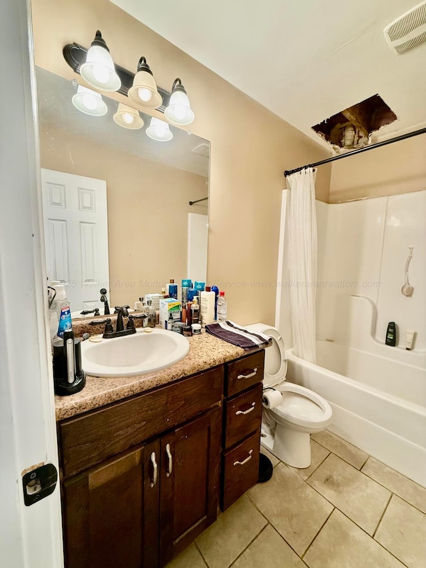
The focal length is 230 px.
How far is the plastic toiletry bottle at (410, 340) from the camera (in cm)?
192.6
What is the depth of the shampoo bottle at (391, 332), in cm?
201.2
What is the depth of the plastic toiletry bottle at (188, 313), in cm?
126.4
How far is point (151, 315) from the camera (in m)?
1.235
